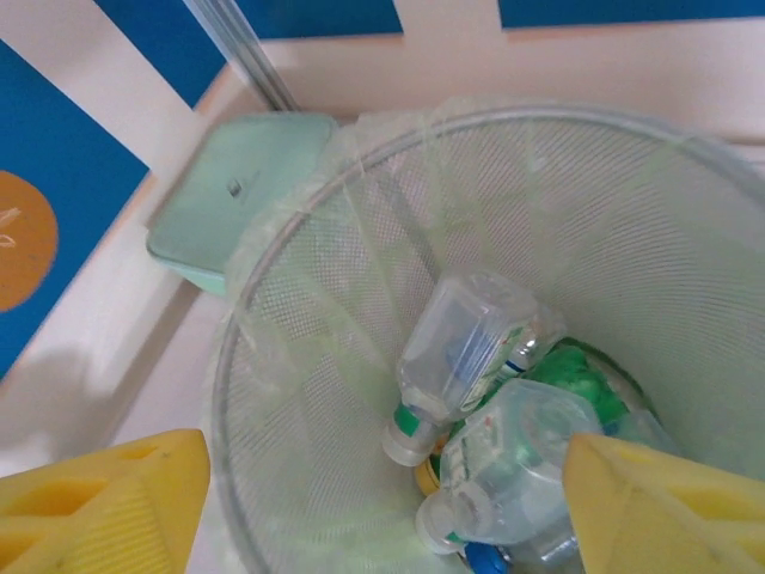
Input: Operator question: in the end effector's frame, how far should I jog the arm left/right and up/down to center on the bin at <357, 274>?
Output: Shift 1.8 centimeters to the left and 6.2 centimeters down.
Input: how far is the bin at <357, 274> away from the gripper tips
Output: 22.5 centimeters from the fingertips.
